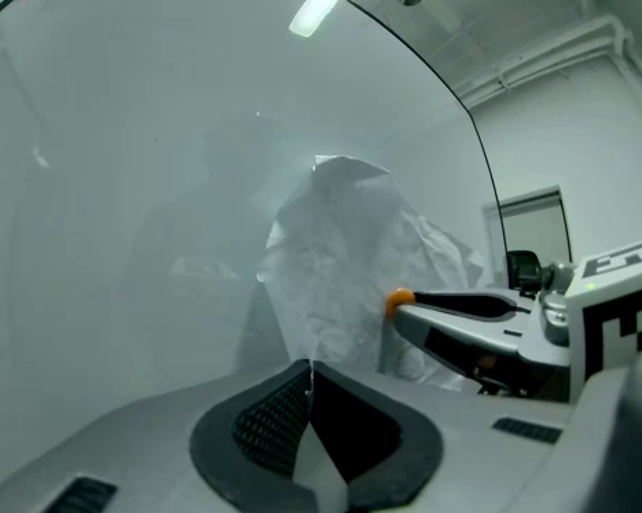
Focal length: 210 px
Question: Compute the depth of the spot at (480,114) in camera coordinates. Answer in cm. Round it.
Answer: 178 centimetres.

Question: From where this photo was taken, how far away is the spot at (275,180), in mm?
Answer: 135 millimetres.

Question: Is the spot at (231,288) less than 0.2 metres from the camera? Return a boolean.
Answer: True

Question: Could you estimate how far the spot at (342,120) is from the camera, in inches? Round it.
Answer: 7 inches.

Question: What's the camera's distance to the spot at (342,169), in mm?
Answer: 163 millimetres.

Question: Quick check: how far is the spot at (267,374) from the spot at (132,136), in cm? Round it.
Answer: 16 centimetres.

